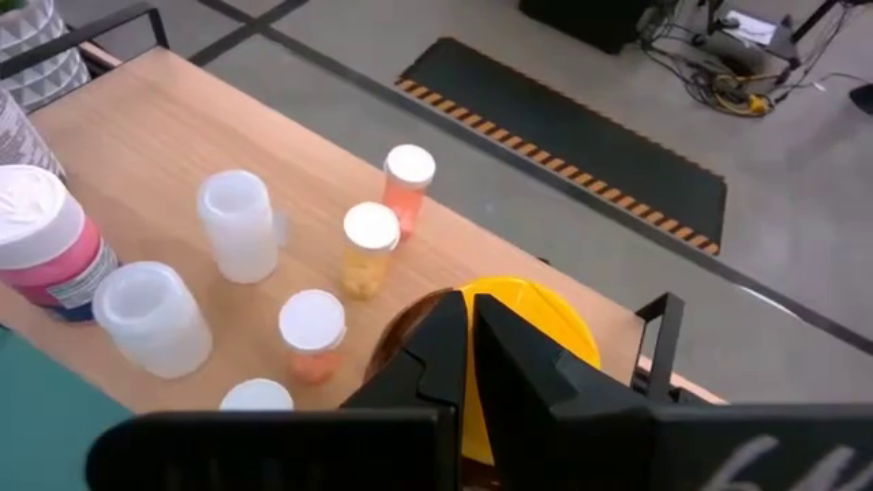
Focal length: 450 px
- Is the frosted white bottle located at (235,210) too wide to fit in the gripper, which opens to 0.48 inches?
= Yes
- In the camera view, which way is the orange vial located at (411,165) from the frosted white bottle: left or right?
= right
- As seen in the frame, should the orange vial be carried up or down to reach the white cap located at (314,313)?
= down
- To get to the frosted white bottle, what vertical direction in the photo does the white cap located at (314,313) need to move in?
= up
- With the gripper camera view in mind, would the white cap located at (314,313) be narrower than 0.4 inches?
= No
